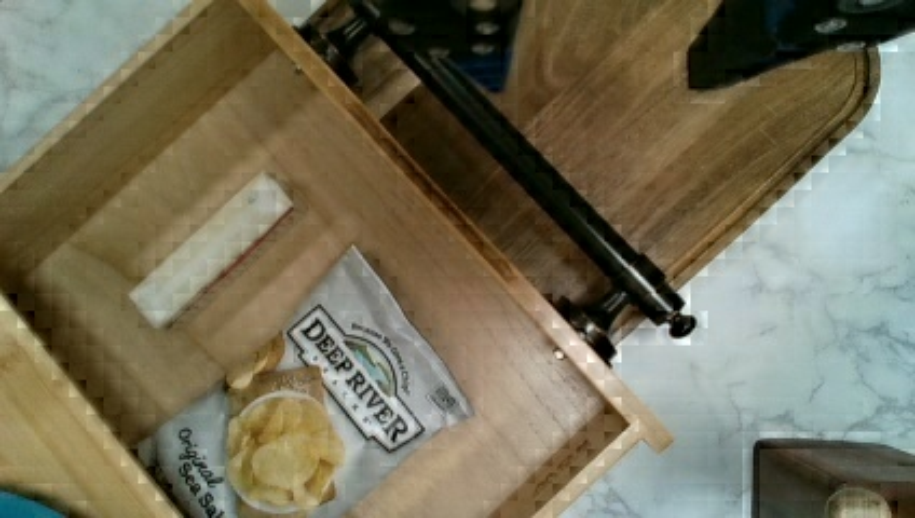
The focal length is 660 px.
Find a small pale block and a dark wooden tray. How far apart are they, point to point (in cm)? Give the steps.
Small pale block: at (210, 253), depth: about 41.6 cm
Dark wooden tray: at (700, 162), depth: about 44.4 cm
Gap across the image: about 32.1 cm
Depth gap = 44.4 - 41.6 = 2.8 cm
Total distance = sqrt(gap across the image^2 + depth gap^2) = sqrt(32.1^2 + 2.8^2) = 32.2 cm
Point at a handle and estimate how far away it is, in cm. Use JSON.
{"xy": [540, 180], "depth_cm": 38.3}
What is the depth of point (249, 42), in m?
0.435
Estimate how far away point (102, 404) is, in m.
0.445
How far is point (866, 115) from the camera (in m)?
0.446
